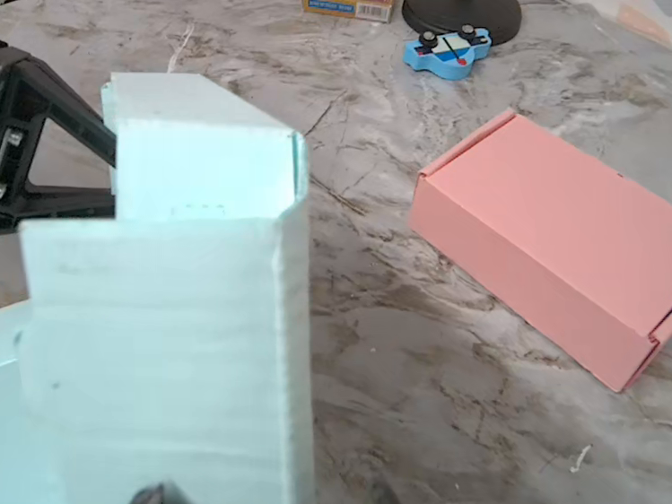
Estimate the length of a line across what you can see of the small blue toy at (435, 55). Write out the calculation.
True size ≈ 7.7 cm
Edge pixels: (405, 59), (489, 50)
Size in the image = sqrt((489 - 405)^2 + (59 - 50)^2) = 84 px
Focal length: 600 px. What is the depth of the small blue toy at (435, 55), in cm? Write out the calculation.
Distance = focal length * true size / size in the image = 600 * 7.7 / 84 = 55.0 cm
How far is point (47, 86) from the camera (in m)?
0.23
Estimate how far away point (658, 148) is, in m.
0.46
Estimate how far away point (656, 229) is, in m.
0.35
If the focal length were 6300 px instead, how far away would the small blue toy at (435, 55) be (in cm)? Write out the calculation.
Distance = focal length * true size / size in the image = 6300 * 7.7 / 84 = 577.5 cm
